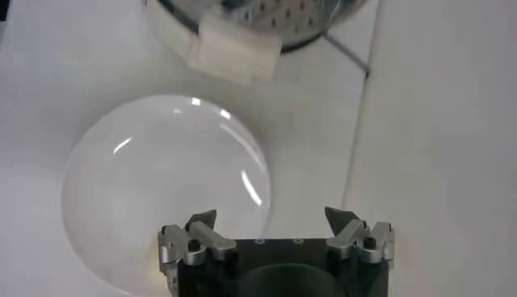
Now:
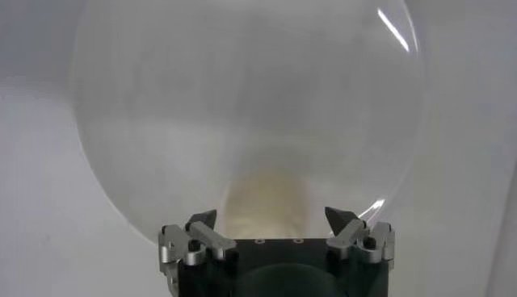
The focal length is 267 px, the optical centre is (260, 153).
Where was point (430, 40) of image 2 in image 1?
[278, 159]
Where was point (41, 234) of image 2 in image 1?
[21, 271]
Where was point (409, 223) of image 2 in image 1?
hidden
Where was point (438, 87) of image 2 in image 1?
[283, 185]
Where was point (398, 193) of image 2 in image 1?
hidden
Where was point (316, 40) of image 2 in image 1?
[208, 160]
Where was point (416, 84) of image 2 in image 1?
[265, 185]
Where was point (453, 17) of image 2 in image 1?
[291, 147]
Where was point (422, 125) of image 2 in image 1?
[273, 206]
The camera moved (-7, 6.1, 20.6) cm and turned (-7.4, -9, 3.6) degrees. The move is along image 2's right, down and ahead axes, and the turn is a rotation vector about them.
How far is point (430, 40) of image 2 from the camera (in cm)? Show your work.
Same point in image 1: (278, 159)
Lens distortion: small
With the camera's turn undone = (278, 159) rotated by (7.4, 9, -3.6) degrees = (320, 122)
Disparity in x = 320 - 430 = -110 px
Pixels from centre = 320 - 260 = 60 px
Depth = (focal length · move right - pixels from centre · move ahead) / disparity = (267 · (-7) - 60 · 20.6) / (-110) = (-1869 - 1236) / (-110) = -3105 / (-110) = 28.2 cm
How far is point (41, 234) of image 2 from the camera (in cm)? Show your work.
Same point in image 1: (21, 271)
Lens distortion: small
With the camera's turn undone = (21, 271) rotated by (7.4, 9, -3.6) degrees = (102, 233)
Disparity in x = 102 - 41 = 61 px
Pixels from centre = 102 - 260 = -158 px
Depth = (focal length · move right - pixels from centre · move ahead) / disparity = (267 · (-7) - (-158) · 20.6) / 61 = (-1869 - (-3254.8)) / 61 = 1385.8 / 61 = 22.7 cm
